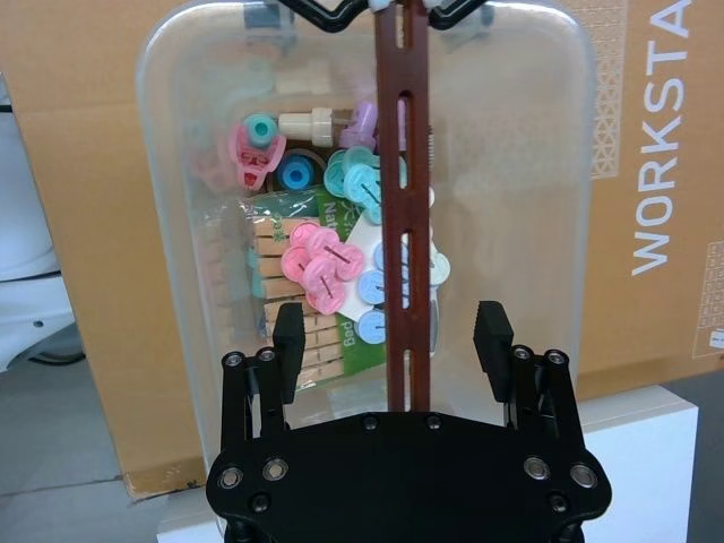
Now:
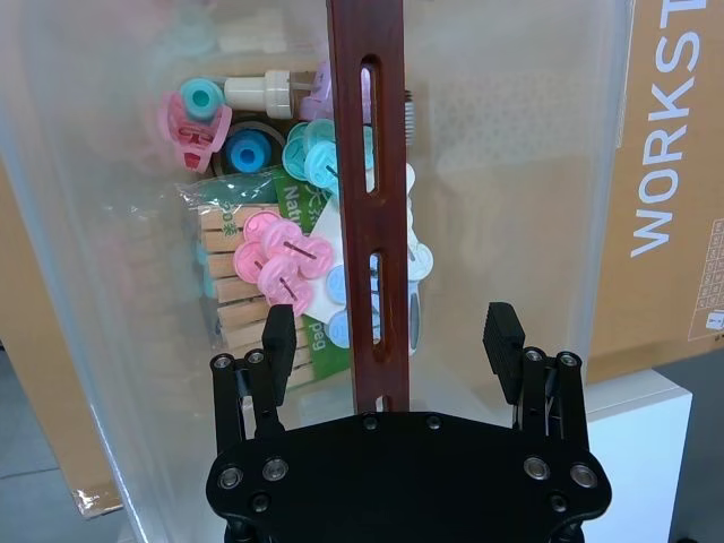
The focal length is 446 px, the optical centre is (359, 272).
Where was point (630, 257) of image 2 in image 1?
[632, 275]
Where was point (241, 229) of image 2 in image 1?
[288, 236]
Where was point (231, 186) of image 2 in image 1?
[281, 200]
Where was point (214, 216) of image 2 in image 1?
[267, 224]
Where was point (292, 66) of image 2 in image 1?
[334, 104]
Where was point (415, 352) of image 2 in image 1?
[434, 354]
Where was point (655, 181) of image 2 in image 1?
[651, 206]
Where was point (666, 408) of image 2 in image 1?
[674, 420]
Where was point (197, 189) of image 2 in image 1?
[253, 202]
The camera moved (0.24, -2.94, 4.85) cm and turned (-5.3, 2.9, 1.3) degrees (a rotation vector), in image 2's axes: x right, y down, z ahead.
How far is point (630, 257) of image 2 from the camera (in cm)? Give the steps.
In image 1: (632, 275)
Lens distortion: small
Corrected for the turn = (632, 275) rotated by (5.3, -2.9, -1.3) degrees = (602, 228)
Parallax in y = 228 - 257 = -29 px
Pixels from centre = 228 - 272 = -44 px
Depth = (focal length · move down - pixels from centre · move ahead) / parallax = (446 · (-2.94) - (-44) · 4.85) / (-29) = (-1311.24 - (-213.4)) / (-29) = -1097.84 / (-29) = 37.9 cm
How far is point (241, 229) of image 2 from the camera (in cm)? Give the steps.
In image 1: (288, 236)
Lens distortion: small
Corrected for the turn = (288, 236) rotated by (5.3, -2.9, -1.3) degrees = (262, 195)
Parallax in y = 195 - 229 = -34 px
Pixels from centre = 195 - 272 = -77 px
Depth = (focal length · move down - pixels from centre · move ahead) / parallax = (446 · (-2.94) - (-77) · 4.85) / (-34) = (-1311.24 - (-373.45)) / (-34) = -937.79 / (-34) = 27.6 cm
